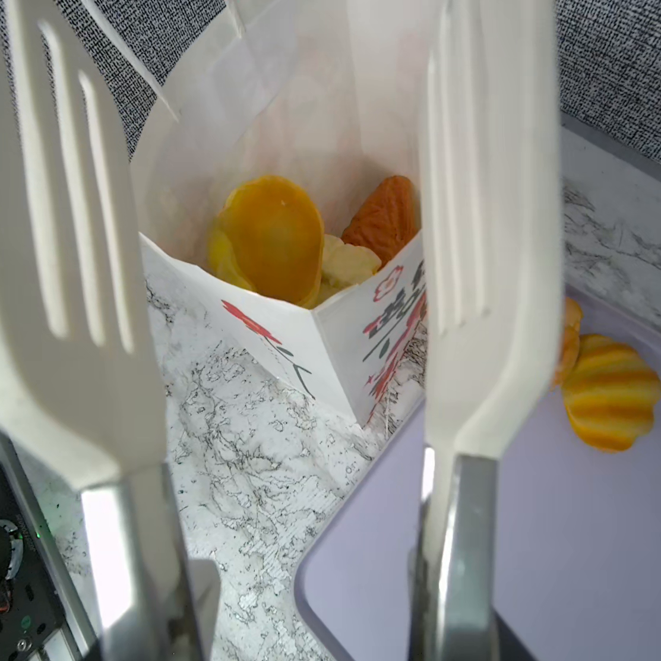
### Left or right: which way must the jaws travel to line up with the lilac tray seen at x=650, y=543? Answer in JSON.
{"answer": "right"}

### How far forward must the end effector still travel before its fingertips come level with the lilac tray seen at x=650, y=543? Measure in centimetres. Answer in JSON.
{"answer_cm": 15.7}

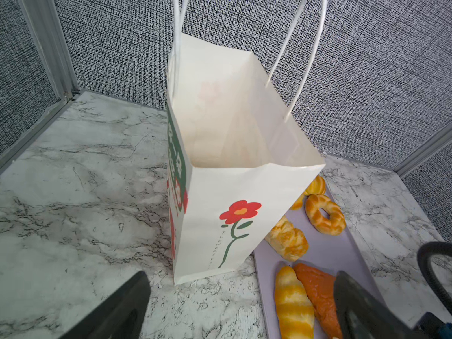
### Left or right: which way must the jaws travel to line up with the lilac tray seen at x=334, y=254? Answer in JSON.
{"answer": "right"}

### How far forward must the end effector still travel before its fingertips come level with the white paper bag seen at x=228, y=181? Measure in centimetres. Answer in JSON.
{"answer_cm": 4.9}

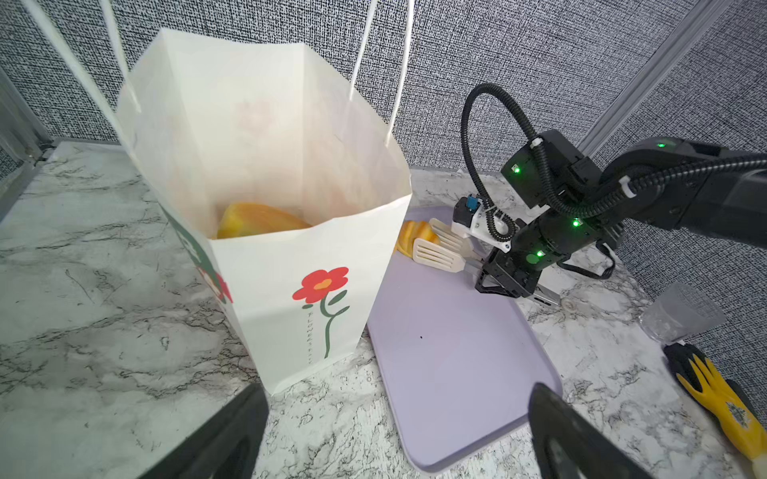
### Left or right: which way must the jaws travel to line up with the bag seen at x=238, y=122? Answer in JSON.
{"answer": "left"}

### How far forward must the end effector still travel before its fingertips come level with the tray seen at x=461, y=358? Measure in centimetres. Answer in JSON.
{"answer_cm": 21.5}

